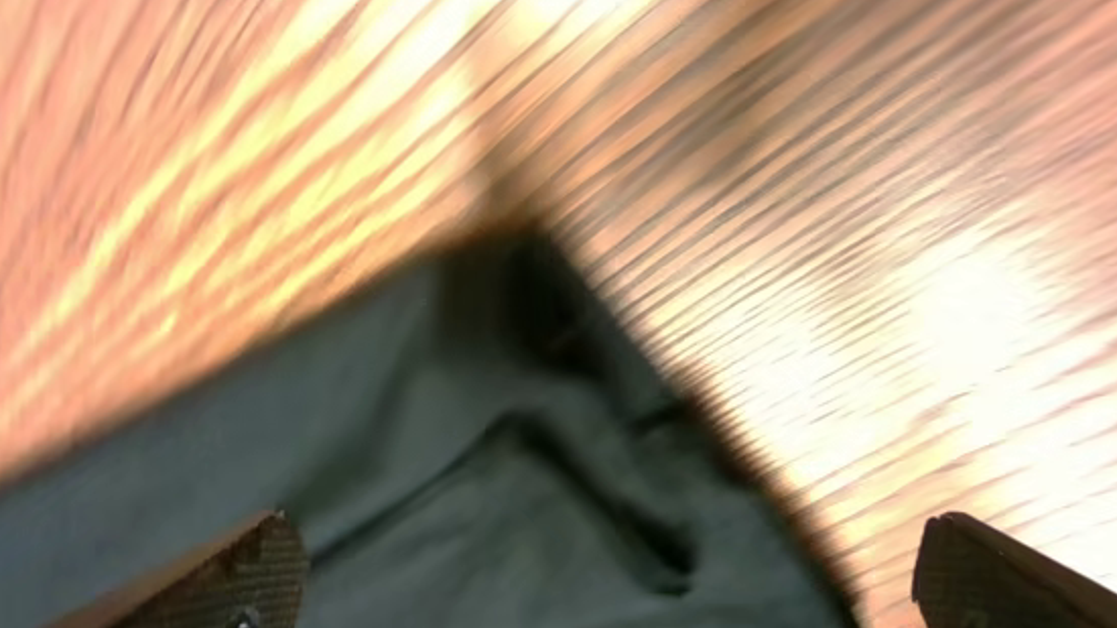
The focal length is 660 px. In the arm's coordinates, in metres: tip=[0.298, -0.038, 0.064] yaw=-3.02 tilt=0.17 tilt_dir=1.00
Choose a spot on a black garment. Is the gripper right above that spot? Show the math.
Black garment: at (455, 425)
Going straight down, the gripper lands at: (644, 292)
Gap right in the image ≈ -0.052 m
Gap up in the image ≈ -0.049 m
Image right, in the arm's axes = (cos(yaw), sin(yaw)) = (cos(-3.02), sin(-3.02)) = (-0.993, -0.121)
Image up, in the arm's axes = (-sin(yaw), cos(yaw)) = (0.121, -0.993)
Move = gap right * image right + gap up * image up = -0.052 * (-0.993, -0.121) + (-0.049) * (0.121, -0.993) = (0.046, 0.055) m
Goal = tip + move = (0.298, -0.038) + (0.046, 0.055) = (0.344, 0.017) m
Distance to move = sqrt(0.046^2 + 0.055^2) = 0.072 m
Lined up (within 0.02 m)? 0.072 >= 0.02, so no
